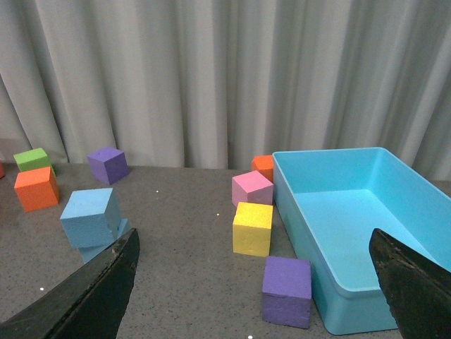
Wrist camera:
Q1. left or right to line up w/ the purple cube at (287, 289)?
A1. right

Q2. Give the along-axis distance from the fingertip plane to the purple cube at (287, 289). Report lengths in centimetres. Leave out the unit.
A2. 14.6

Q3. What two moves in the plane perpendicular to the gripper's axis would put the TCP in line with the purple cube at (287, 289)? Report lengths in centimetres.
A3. right: 6.5 and down: 22.1

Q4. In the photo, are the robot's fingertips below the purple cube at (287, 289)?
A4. no

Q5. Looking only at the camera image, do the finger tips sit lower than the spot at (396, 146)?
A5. yes

